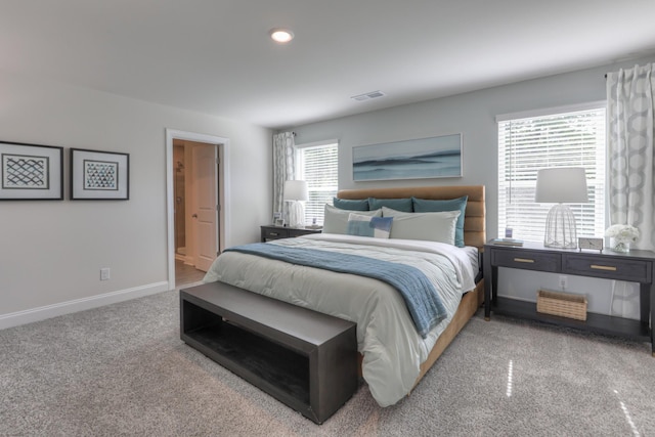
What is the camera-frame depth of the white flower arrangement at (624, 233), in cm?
259.0
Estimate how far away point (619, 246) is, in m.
2.672
